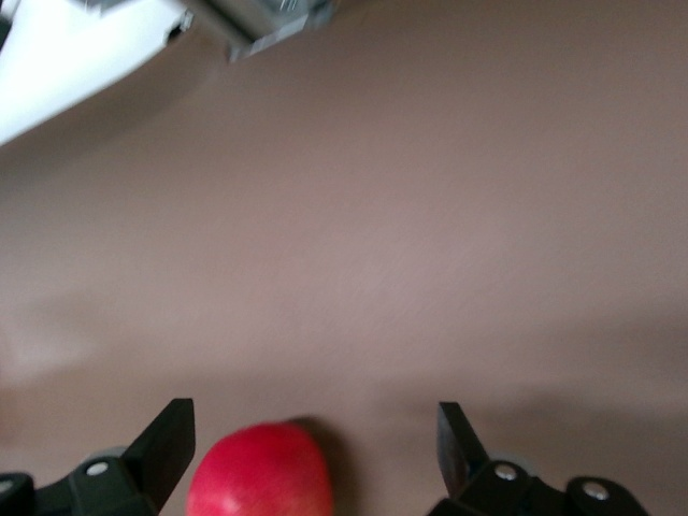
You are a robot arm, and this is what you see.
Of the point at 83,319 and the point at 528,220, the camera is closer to the point at 528,220.
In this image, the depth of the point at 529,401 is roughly 21 centimetres.
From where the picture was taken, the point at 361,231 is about 26 centimetres away.
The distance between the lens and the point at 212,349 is 30 centimetres.
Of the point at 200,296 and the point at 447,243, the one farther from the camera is the point at 200,296.
